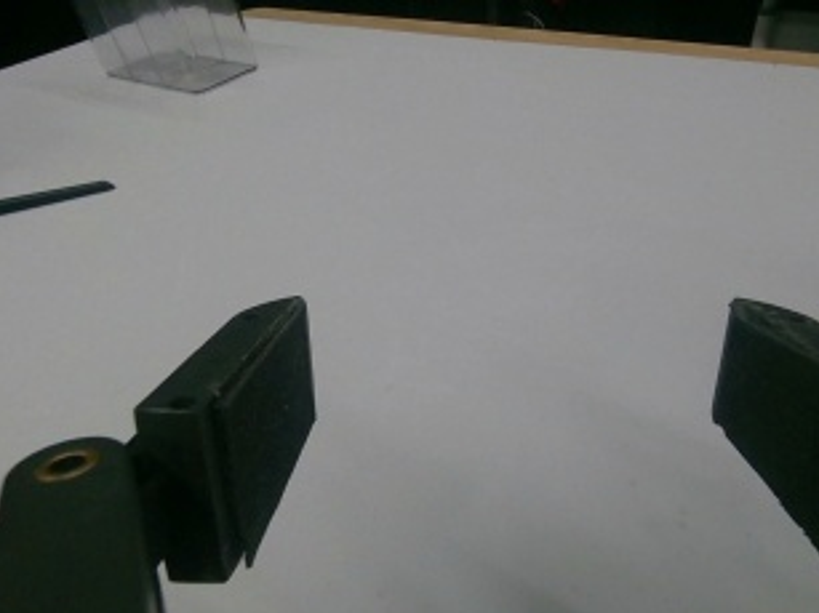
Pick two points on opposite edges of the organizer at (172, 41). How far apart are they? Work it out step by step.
Physical span ≈ 12.6 cm
Edge pixels: (94, 46), (252, 46)
Apparent span = 252 - 94 = 158 px
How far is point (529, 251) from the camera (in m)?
0.235
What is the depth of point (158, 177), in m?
0.318
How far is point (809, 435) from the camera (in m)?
0.079
